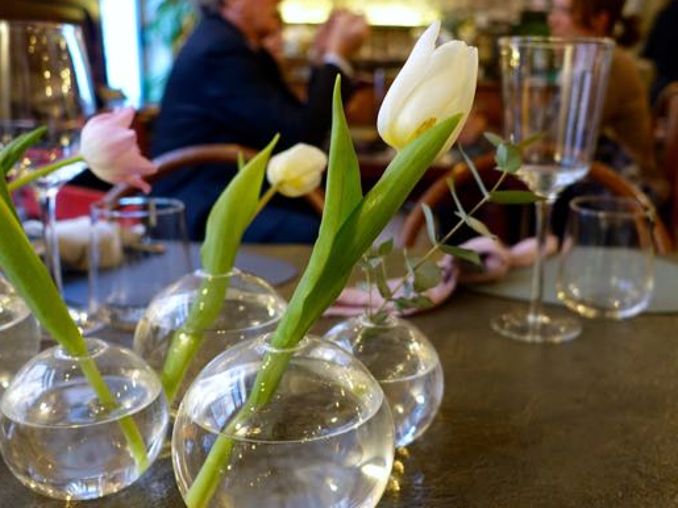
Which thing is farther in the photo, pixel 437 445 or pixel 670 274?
pixel 670 274

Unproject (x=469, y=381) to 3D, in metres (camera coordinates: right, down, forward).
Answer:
(0.10, 0.10, 0.56)

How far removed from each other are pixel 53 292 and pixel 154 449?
11 cm

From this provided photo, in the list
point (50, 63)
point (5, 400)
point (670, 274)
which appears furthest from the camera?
point (670, 274)

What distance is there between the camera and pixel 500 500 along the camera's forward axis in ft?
1.31

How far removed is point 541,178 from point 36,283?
0.49m

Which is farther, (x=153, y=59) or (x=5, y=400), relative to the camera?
(x=153, y=59)

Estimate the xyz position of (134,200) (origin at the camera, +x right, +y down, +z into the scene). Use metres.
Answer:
(-0.18, -0.05, 0.63)

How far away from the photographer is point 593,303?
28.2 inches

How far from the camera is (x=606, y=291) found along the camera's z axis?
2.37 feet

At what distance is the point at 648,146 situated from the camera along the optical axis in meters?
2.15

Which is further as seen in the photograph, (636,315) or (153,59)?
(153,59)

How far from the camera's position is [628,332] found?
67 centimetres

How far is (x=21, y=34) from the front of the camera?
0.58 metres

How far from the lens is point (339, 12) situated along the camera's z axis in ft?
6.70

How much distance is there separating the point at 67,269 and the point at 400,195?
1.92ft

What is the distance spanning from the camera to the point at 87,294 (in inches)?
28.3

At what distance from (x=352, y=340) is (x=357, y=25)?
1.66m

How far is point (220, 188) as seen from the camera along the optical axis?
1.71 m

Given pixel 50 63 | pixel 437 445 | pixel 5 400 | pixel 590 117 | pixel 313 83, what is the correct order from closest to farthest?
pixel 5 400 → pixel 437 445 → pixel 50 63 → pixel 590 117 → pixel 313 83

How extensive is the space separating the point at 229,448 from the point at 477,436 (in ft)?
0.67

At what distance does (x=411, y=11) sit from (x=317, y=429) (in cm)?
480

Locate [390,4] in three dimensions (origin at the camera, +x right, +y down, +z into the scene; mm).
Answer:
(332, -1620, 4776)
